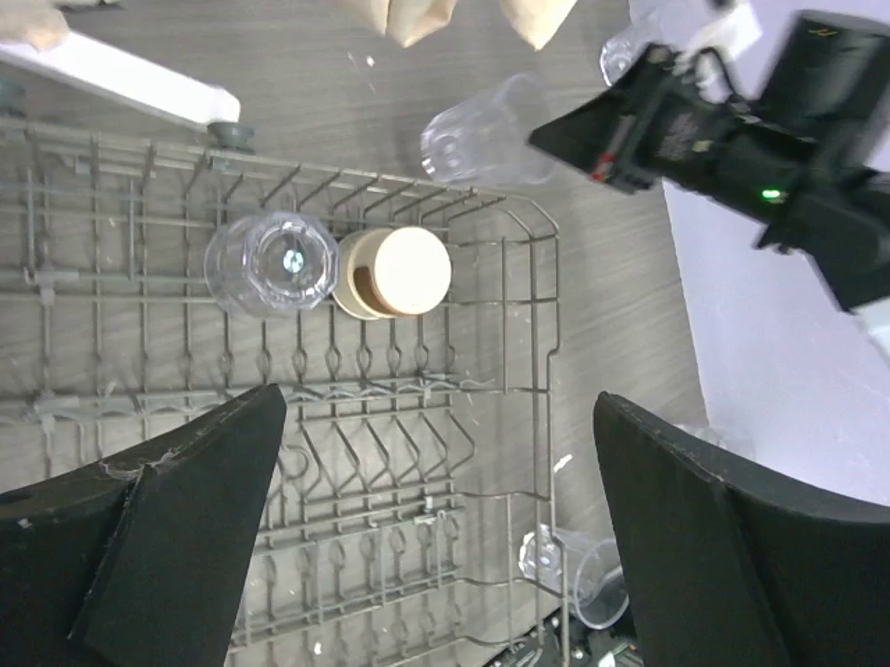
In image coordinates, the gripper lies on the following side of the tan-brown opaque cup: right.
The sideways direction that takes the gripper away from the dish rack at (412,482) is right.
